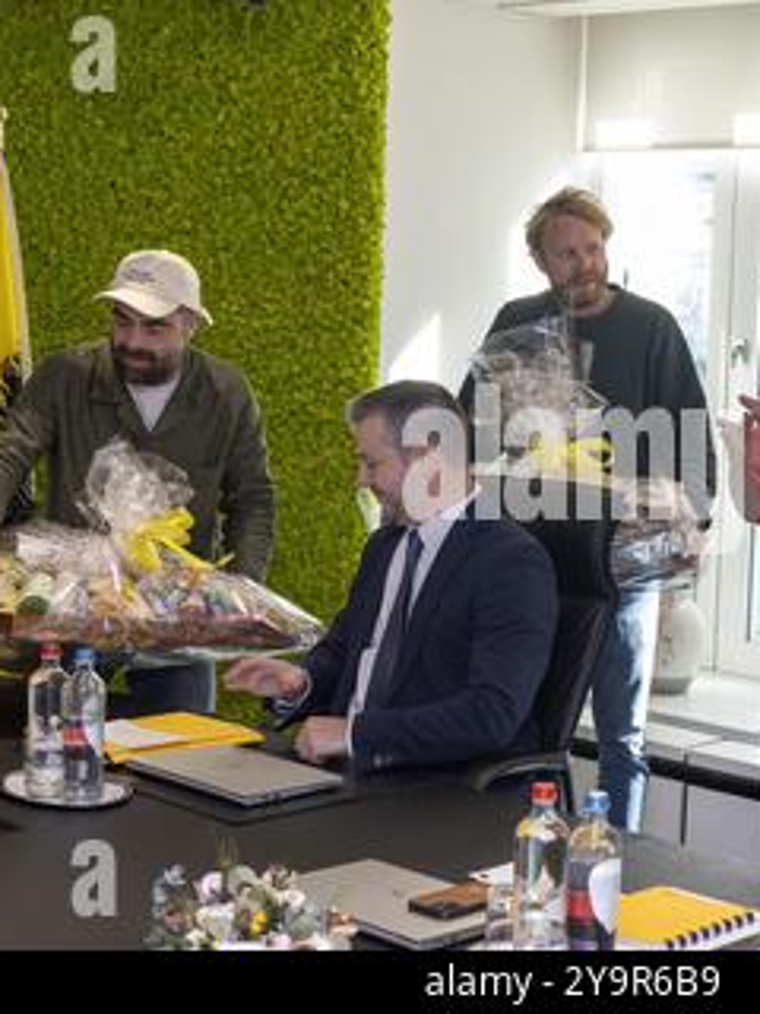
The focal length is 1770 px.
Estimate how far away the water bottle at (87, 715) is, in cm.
246.9
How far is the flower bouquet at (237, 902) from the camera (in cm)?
163.1
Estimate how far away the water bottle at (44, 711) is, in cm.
252.1
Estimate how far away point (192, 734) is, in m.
2.88
